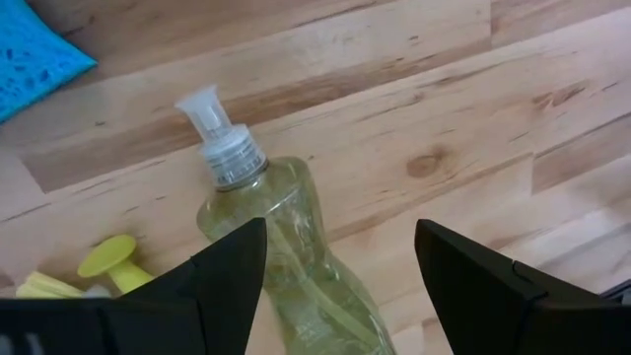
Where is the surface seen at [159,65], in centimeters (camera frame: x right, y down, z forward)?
(-7.9, -5.7, 15.9)

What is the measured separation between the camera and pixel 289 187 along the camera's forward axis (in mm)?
148

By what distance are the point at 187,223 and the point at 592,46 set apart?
31.6 cm

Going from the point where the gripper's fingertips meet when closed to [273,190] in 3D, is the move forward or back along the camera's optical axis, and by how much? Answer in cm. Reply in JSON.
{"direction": "forward", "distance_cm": 3.6}

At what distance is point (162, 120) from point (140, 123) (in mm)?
11

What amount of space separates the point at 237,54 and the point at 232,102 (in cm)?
2.5

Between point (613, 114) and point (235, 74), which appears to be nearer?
point (235, 74)

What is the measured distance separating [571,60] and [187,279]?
299 millimetres

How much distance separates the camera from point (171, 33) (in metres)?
0.155

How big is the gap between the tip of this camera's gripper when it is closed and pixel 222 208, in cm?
6.6

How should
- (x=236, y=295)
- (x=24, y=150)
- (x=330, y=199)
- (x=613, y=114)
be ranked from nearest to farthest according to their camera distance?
(x=236, y=295) < (x=24, y=150) < (x=330, y=199) < (x=613, y=114)

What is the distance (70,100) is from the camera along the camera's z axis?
15.3 centimetres

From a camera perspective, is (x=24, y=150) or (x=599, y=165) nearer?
(x=24, y=150)

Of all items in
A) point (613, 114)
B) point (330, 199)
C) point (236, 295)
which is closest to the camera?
point (236, 295)

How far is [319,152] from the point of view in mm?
203

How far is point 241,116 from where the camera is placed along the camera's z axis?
7.11 inches

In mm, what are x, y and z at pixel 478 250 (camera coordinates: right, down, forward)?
(41, 18, 81)

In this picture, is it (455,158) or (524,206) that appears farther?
(524,206)

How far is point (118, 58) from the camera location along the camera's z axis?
15.3cm

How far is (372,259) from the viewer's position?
0.251 m

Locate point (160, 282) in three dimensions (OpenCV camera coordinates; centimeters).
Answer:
(-3.1, 2.0, 6.3)

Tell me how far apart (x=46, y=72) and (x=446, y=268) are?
0.561 feet

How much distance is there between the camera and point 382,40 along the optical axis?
189mm

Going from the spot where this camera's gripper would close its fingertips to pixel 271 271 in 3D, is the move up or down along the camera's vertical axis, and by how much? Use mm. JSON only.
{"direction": "down", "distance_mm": 27}

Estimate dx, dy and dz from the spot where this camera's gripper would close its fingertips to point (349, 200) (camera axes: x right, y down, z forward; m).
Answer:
(0.012, -0.005, 0.114)

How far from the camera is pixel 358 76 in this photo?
0.192 meters

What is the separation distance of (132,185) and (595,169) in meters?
0.380
